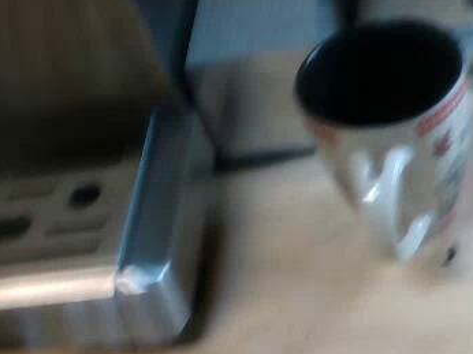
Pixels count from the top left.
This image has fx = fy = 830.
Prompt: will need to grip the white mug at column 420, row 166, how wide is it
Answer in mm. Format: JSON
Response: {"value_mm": 75}

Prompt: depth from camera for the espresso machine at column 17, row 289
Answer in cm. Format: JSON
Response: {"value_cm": 42.5}

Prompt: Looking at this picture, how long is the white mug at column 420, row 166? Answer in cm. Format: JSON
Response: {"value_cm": 11.3}

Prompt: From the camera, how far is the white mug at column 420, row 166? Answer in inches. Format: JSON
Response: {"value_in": 15.6}

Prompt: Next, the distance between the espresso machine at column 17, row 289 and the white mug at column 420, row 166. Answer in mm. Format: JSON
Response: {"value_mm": 211}

